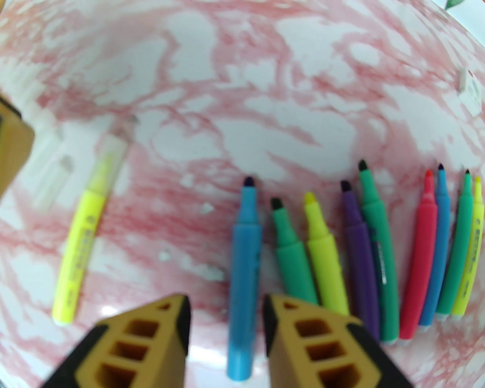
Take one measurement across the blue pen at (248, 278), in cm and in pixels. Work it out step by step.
True span ≈ 1.5 cm
Opposite edges: (230, 278), (259, 279)
Apparent span = √((259 − 230)² + (279 − 278)²) = 29 px
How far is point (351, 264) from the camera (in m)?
0.12
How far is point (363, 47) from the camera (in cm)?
15.9
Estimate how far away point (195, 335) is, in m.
0.13
